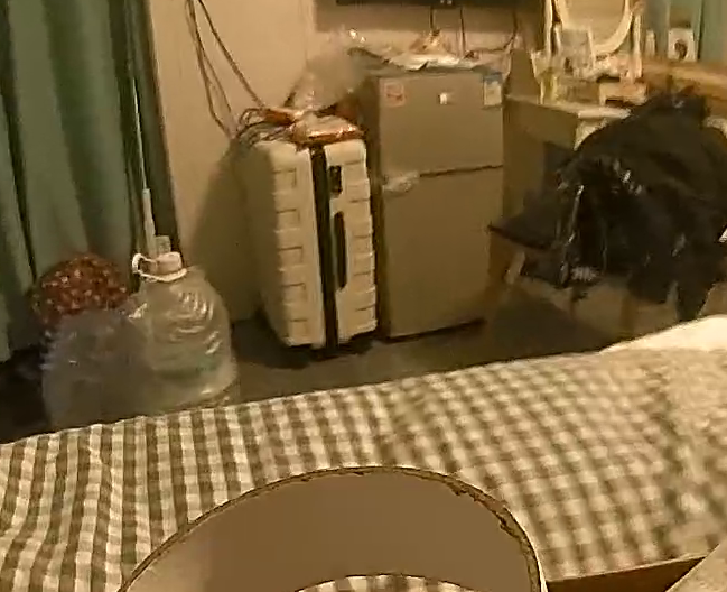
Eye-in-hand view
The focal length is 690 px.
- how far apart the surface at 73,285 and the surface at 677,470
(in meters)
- 1.96 meters.
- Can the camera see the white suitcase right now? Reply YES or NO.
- YES.
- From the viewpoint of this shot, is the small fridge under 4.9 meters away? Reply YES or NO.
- YES.
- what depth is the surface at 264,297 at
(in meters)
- 2.08 meters.
